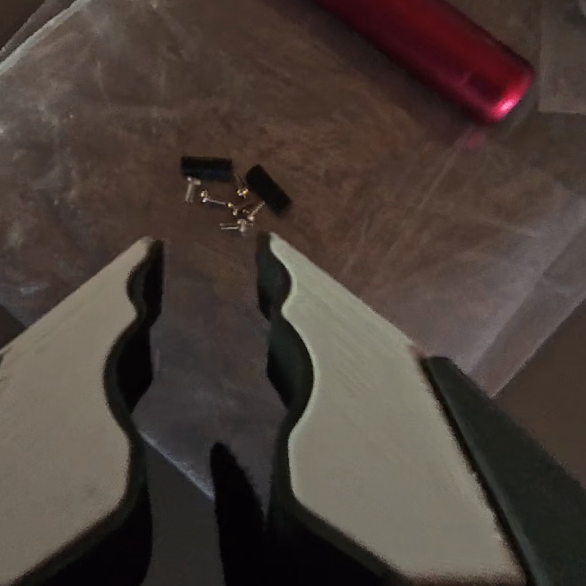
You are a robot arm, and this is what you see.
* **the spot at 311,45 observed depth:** 18.6 centimetres
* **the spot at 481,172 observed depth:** 18.3 centimetres
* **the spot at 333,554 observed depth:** 6.8 centimetres
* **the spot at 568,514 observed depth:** 7.5 centimetres
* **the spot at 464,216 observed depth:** 18.1 centimetres
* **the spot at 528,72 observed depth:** 17.0 centimetres
